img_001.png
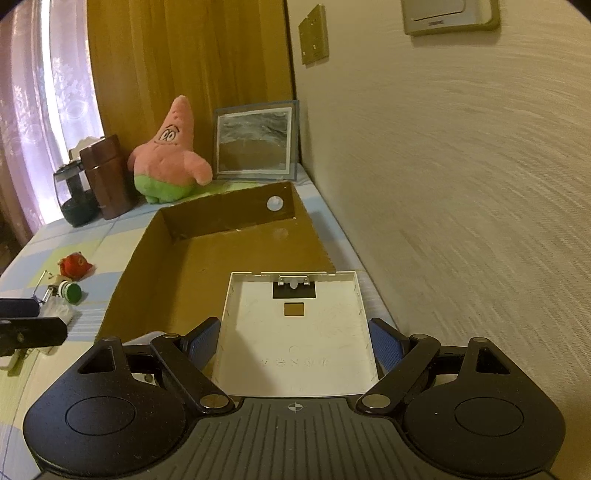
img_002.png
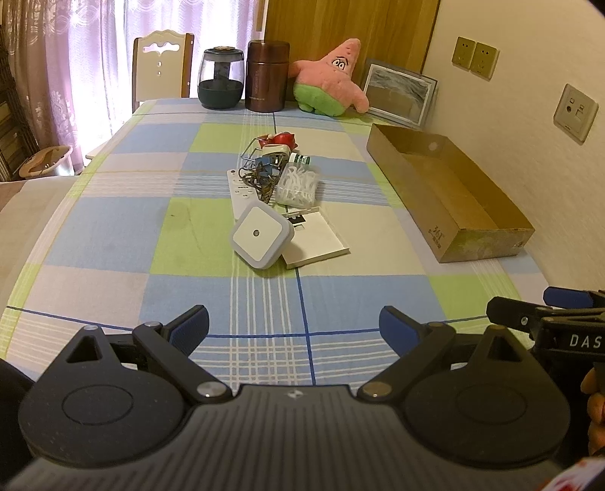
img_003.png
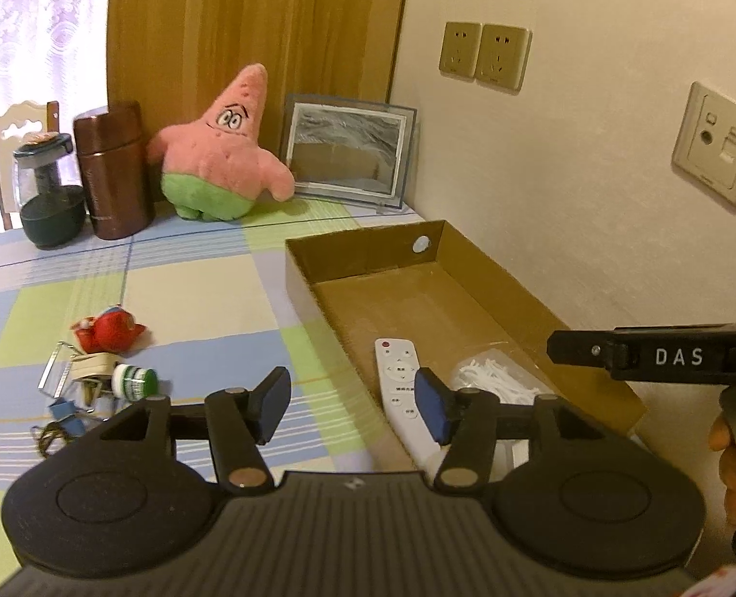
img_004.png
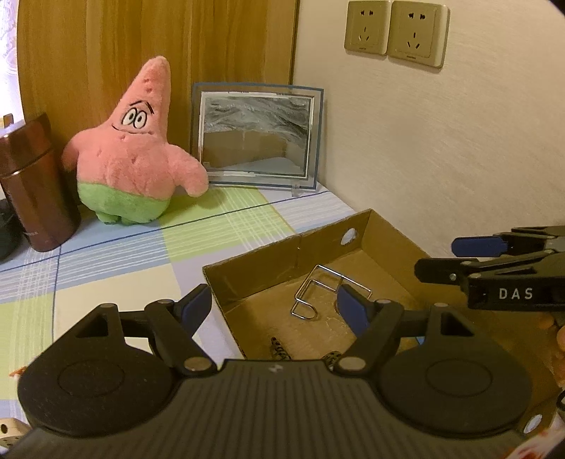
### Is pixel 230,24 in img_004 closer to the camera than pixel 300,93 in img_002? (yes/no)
yes

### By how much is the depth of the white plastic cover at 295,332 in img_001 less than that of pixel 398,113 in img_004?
15.4 centimeters

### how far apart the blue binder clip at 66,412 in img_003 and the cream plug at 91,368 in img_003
4.8 centimeters

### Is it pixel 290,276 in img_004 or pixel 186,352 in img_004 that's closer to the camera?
pixel 186,352 in img_004

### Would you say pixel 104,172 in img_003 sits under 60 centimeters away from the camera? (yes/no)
yes

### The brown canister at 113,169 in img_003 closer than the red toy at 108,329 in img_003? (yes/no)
no

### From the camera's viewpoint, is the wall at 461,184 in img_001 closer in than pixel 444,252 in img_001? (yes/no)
yes

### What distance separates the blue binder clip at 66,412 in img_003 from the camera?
19.6 centimeters

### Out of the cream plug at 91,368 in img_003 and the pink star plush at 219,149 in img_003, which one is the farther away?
the pink star plush

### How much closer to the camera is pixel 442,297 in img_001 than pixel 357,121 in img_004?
19.5 centimeters

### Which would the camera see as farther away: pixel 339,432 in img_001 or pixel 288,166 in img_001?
pixel 288,166 in img_001

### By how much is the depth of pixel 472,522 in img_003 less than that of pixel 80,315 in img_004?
17.8 centimeters

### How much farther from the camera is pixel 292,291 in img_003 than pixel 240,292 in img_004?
11.2 centimeters

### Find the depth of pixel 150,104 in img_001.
53.6 centimeters

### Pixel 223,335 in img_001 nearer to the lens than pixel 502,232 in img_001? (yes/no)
no

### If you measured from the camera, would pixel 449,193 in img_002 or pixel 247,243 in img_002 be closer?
pixel 247,243 in img_002

